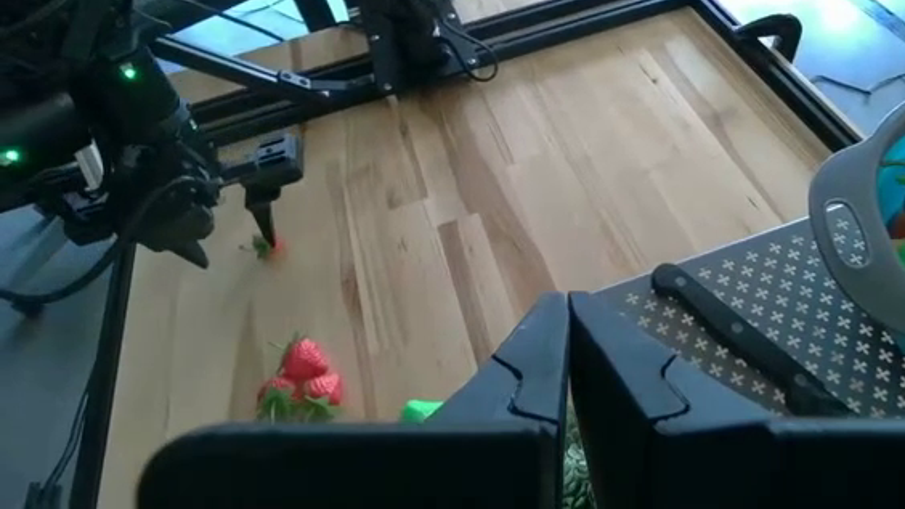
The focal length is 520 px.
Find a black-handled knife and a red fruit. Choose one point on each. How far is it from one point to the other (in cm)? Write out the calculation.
Black-handled knife: at (811, 402), depth ≈ 26.0 cm
Red fruit: at (305, 362), depth ≈ 42.9 cm
Difference in the image plane ≈ 32.8 cm
Depth difference = 42.9 − 26.0 = 16.9 cm
Total distance = √(difference in the image plane² + depth difference²) = √(32.8² + 16.9²) = 36.9 cm
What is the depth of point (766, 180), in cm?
51.7
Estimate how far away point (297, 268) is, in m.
0.513
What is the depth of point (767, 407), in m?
0.268
